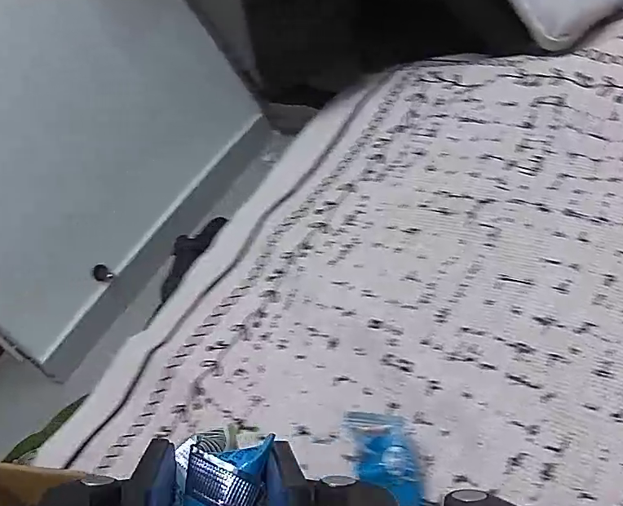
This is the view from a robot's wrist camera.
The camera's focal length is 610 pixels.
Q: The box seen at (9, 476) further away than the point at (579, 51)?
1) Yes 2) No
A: 2
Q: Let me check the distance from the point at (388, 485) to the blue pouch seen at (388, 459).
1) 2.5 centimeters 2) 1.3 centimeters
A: 2
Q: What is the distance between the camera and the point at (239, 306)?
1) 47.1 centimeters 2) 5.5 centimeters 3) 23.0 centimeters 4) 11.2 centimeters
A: 1
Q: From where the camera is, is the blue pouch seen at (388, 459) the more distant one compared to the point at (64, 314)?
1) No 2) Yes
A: 1
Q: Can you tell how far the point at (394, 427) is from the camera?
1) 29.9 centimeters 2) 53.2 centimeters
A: 1
